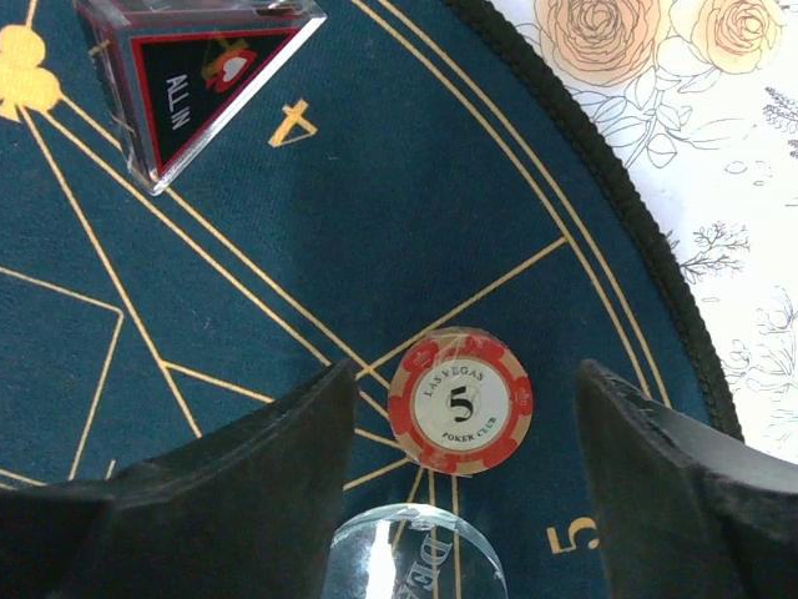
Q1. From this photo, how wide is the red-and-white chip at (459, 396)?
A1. About 0.039 m, judging by the image.

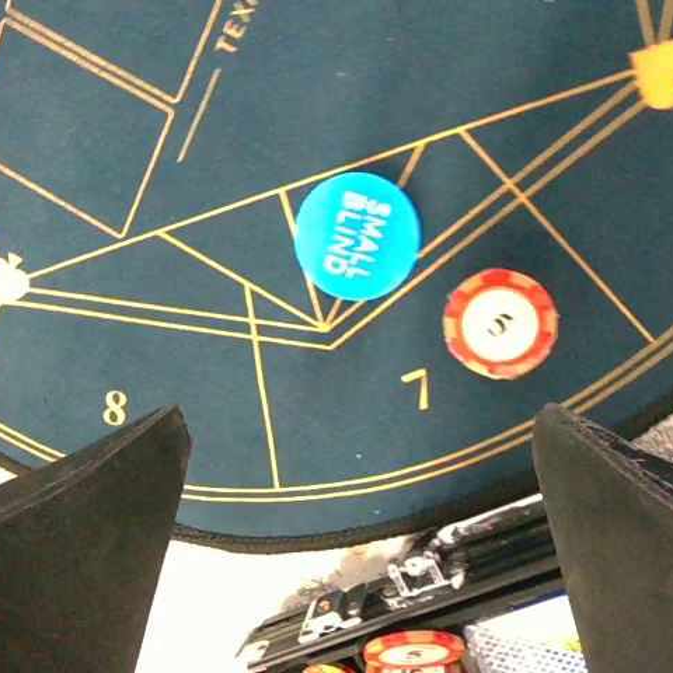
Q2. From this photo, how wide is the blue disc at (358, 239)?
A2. About 0.050 m, judging by the image.

